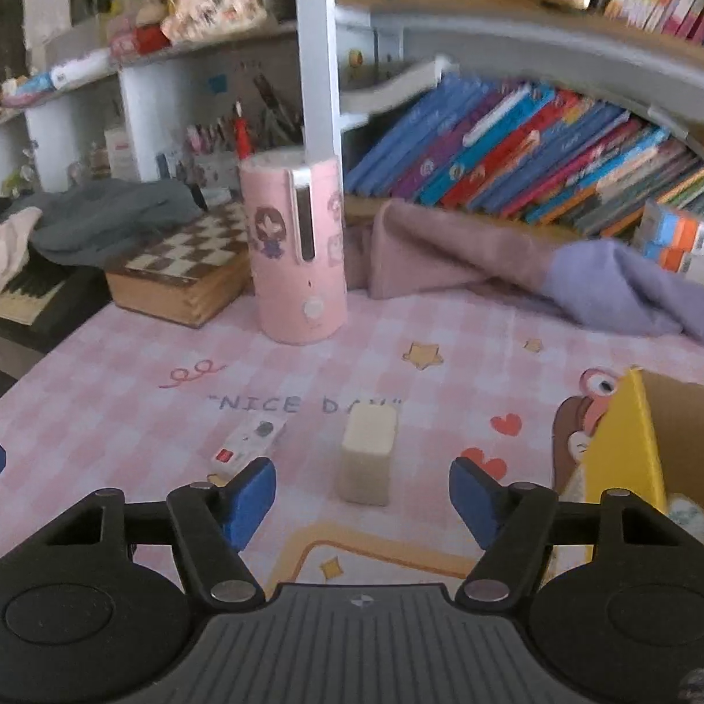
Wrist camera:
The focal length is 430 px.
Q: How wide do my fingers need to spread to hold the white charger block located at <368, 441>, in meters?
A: To fit around the white charger block located at <368, 441>, the fingers should spread 0.028 meters.
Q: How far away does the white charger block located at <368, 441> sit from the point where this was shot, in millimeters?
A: From the viewpoint of this photo, the white charger block located at <368, 441> is 245 millimeters away.
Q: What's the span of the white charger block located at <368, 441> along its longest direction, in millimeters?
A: The length of the white charger block located at <368, 441> is about 65 millimeters.
